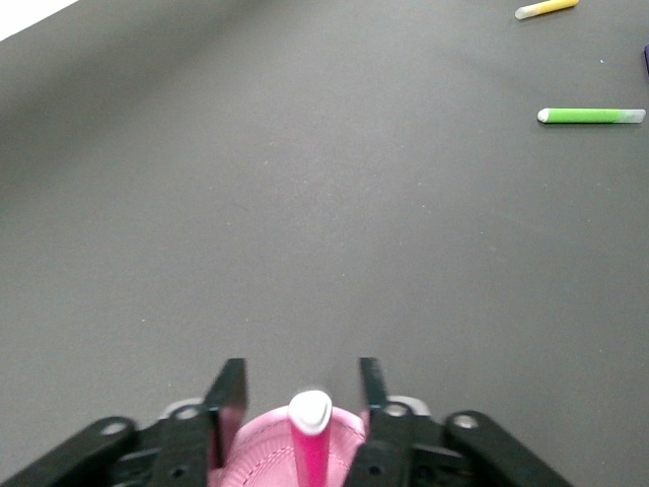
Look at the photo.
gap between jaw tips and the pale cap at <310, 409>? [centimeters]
0.6 cm
